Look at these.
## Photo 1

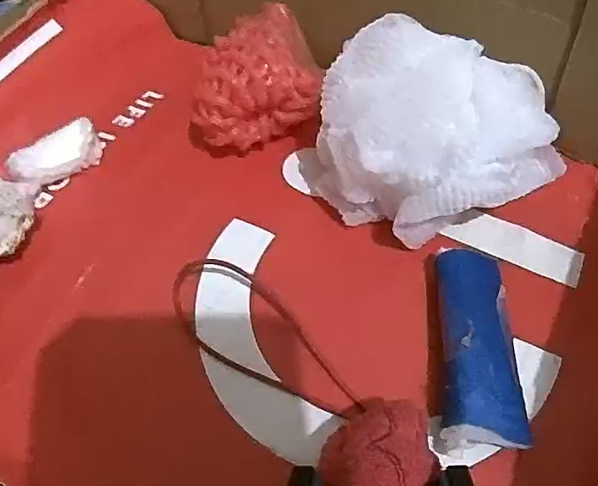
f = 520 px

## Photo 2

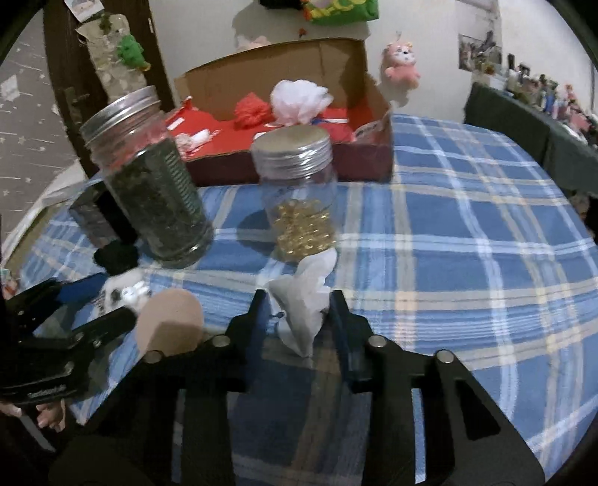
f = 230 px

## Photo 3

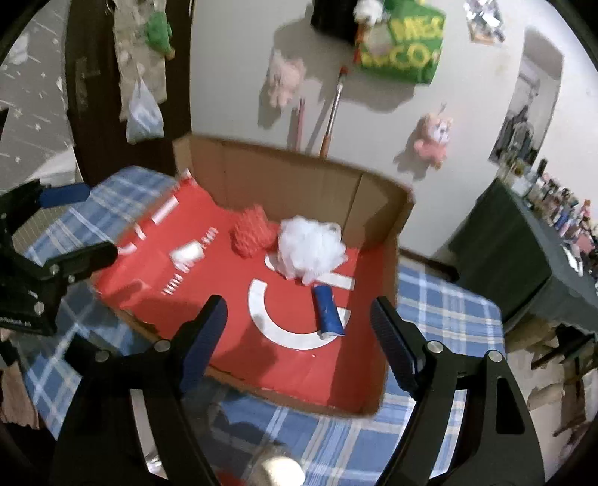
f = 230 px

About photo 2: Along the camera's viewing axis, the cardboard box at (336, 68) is 32.0 cm out.
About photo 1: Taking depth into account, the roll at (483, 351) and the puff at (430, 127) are 7.7 cm apart.
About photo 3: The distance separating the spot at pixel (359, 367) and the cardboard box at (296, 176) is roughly 26.8 cm.
